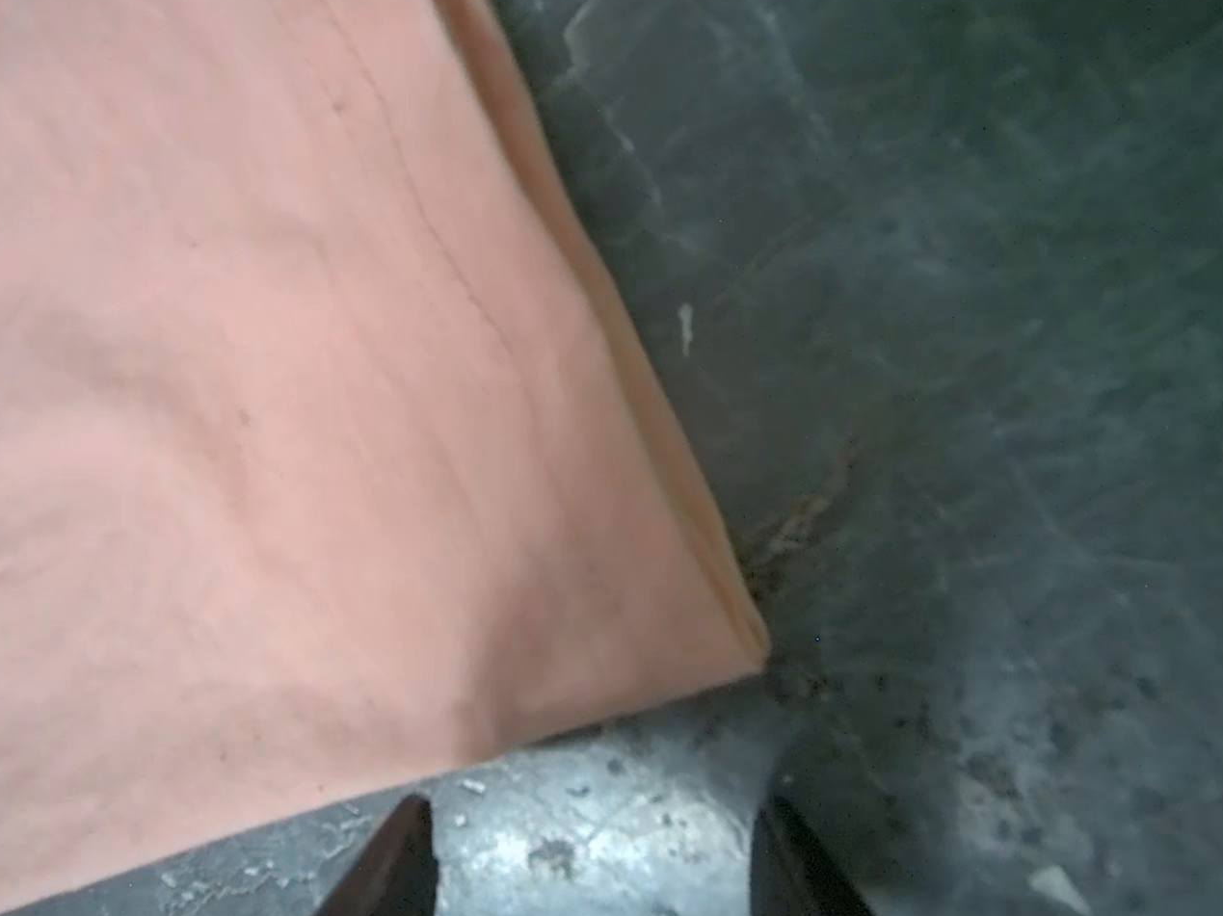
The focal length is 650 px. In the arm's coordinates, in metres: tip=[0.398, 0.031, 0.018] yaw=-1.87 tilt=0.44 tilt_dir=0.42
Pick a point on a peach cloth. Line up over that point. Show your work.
Peach cloth: pixel (215, 507)
Spot straight below the gripper: (608, 790)
Offset right in the image ≈ -0.070 m
Offset up in the image ≈ 0.039 m
Image right, in the arm's axes = (cos(yaw), sin(yaw)) = (cos(-1.87), sin(-1.87)) = (-0.295, -0.956)
Image up, in the arm's axes = (-sin(yaw), cos(yaw)) = (0.956, -0.295)
Move = offset right * image right + offset up * image up = -0.070 * (-0.295, -0.956) + 0.039 * (0.956, -0.295) = (0.058, 0.055) m
Goal = tip + move = (0.398, 0.031) + (0.058, 0.055) = (0.456, 0.086) m
Length of the move = sqrt(0.058^2 + 0.055^2) = 0.080 m
Already lined up (within 0.02 m)? 0.080 >= 0.02, so no
